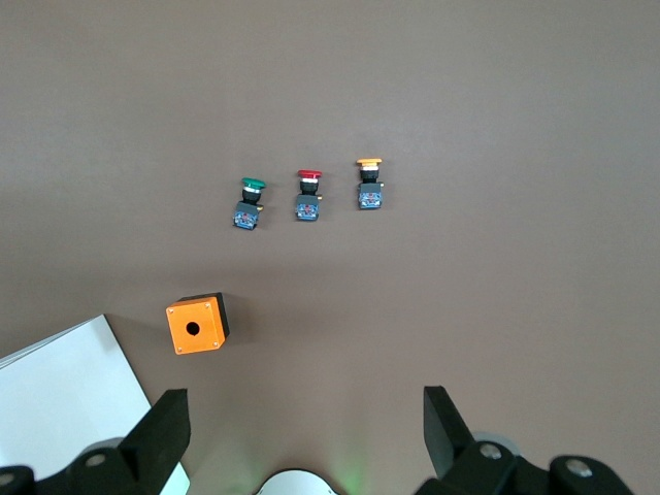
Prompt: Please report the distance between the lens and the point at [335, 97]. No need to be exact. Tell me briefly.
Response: Depth: 63cm.

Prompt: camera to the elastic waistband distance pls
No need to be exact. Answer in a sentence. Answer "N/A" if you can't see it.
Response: N/A

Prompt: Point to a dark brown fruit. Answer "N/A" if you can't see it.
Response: N/A

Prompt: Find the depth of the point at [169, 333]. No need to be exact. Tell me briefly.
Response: Maybe 69cm.

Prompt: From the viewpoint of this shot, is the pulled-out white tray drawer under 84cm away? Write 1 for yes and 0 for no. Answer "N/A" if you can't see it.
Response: N/A

